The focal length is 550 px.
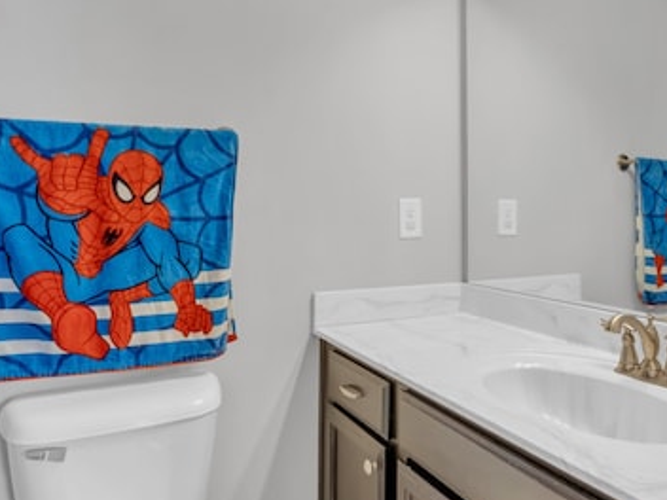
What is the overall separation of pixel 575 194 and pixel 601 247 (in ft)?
0.57

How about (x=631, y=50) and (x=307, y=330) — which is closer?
(x=631, y=50)

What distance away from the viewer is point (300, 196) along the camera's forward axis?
1.61 m

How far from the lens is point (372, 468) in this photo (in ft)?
4.62

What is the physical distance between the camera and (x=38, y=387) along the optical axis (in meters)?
1.35

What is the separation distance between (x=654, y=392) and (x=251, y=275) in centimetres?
101

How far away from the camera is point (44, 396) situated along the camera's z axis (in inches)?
51.8

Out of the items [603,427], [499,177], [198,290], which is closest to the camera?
[603,427]

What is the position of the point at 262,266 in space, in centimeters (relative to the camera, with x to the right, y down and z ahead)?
(-20, 4, 158)

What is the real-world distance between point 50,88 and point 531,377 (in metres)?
1.35

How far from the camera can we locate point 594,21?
57.4 inches

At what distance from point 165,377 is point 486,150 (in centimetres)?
119

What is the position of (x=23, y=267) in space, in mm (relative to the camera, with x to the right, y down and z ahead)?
(-707, 37, 1268)

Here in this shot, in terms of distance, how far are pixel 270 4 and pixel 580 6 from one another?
2.91ft

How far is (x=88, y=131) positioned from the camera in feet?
4.29

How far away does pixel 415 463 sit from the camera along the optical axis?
1.25 meters

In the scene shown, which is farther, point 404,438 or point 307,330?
point 307,330

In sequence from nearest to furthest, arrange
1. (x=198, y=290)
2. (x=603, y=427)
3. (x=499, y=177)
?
(x=603, y=427) < (x=198, y=290) < (x=499, y=177)

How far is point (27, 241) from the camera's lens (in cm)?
127

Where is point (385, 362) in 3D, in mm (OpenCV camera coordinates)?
(124, 262, 1323)

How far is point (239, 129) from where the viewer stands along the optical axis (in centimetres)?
152

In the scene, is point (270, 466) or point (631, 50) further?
point (270, 466)

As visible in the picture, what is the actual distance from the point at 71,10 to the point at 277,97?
56 cm
